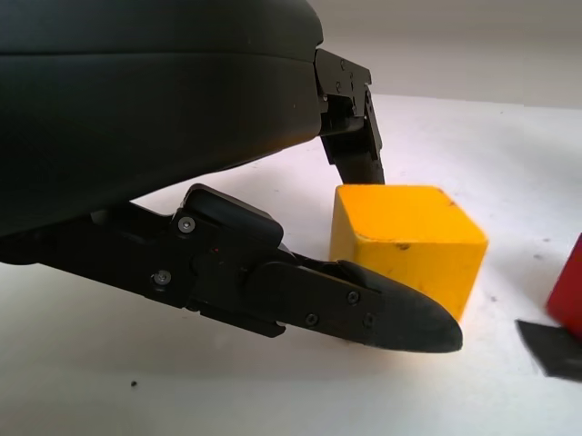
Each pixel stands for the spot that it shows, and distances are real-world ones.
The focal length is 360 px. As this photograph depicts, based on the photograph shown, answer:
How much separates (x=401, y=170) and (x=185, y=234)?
256 millimetres

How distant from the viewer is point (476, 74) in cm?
52.2

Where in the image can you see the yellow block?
[405,236]

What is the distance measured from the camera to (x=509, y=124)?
417mm

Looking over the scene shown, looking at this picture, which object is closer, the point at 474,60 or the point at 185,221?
the point at 185,221

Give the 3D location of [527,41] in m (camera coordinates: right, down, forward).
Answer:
(0.325, -0.238, 0.484)

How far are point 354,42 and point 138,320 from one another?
0.528m

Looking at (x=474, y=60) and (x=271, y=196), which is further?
(x=474, y=60)

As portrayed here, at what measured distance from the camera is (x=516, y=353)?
146 millimetres

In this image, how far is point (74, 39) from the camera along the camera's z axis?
0.046 m

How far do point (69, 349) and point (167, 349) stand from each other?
1.57 inches

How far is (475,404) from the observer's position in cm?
12.7

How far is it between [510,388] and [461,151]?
259 mm

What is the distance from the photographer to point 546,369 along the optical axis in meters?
0.140

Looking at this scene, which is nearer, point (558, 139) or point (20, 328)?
point (20, 328)

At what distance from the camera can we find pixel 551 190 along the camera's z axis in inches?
10.89

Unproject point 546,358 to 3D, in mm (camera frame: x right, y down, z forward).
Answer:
(104, 58, 144)

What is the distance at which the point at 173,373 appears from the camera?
0.442 feet
